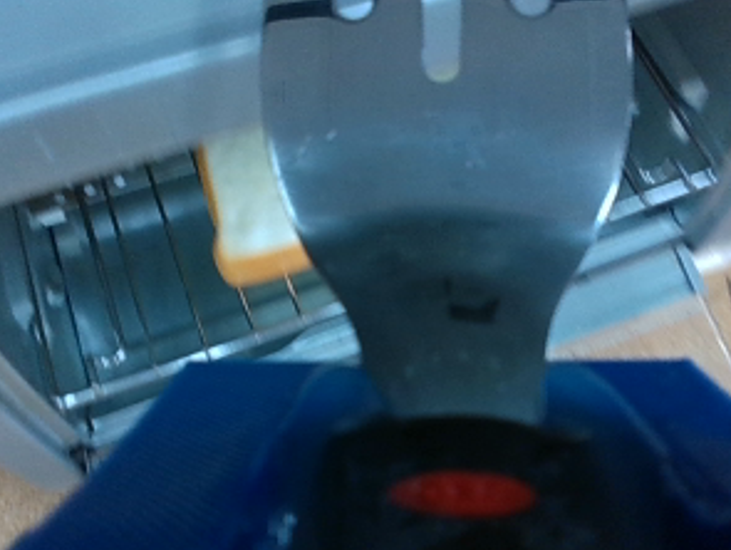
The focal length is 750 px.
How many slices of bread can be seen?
There is one slice of bread in view.
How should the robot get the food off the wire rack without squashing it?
Slide the flat metal blade gently under it and lift it while keeping the blade level.
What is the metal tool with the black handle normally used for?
It looks like a spatula, which is normally used for lifting and turning food.
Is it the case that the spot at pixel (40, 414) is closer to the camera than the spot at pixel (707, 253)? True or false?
true
